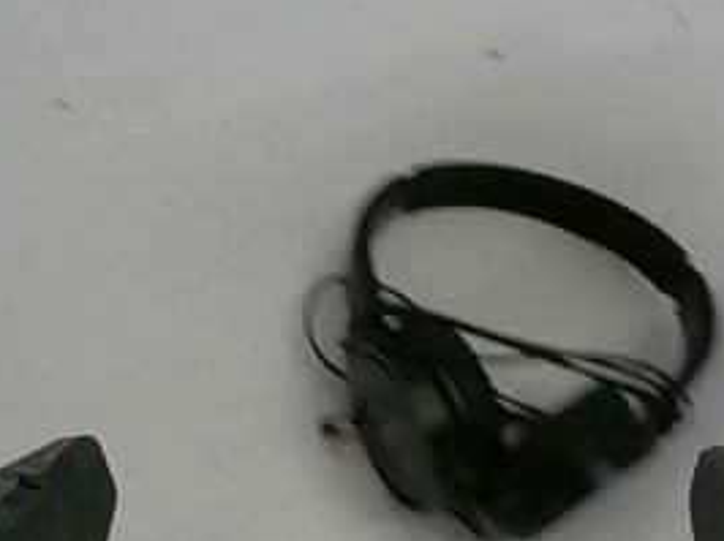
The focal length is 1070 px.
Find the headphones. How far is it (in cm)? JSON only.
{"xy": [434, 414], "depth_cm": 36.8}
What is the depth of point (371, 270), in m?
0.44
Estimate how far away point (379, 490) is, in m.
0.41
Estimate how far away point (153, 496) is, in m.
0.39
